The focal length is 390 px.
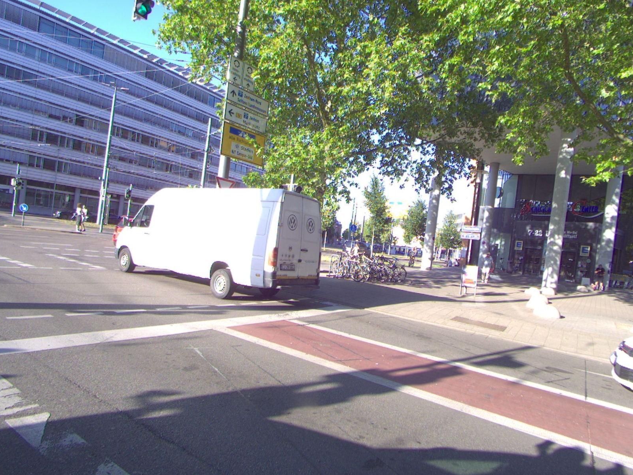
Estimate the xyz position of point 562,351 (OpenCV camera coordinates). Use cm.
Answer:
(504, 224, 764)

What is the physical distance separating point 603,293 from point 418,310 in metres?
21.2

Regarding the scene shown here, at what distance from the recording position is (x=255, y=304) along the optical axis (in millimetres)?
9169

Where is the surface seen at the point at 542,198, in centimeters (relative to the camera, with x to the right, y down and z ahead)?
(2402, -398, 4025)

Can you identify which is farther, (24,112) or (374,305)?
(24,112)

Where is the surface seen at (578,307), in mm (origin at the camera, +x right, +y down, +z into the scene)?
(11624, 2971, 16596)

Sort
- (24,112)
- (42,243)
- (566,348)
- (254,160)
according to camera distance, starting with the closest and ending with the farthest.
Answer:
(566,348) < (254,160) < (42,243) < (24,112)

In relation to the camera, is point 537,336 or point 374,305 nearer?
point 537,336

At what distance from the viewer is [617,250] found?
31.2 metres

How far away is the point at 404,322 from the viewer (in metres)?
8.91

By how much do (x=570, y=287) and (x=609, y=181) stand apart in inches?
768

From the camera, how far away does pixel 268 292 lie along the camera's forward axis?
417 inches

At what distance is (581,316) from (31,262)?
17.6 m

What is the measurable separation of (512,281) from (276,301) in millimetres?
23195

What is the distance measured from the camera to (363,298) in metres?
11.6

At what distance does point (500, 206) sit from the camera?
38.3 meters

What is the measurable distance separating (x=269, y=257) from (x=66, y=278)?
16.3 feet

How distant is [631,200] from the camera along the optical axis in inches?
1246

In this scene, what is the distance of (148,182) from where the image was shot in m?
64.2

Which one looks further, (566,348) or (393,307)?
(393,307)

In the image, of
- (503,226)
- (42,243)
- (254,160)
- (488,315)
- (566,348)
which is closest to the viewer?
(566,348)

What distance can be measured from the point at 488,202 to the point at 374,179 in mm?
10859

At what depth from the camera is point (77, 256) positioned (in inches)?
562
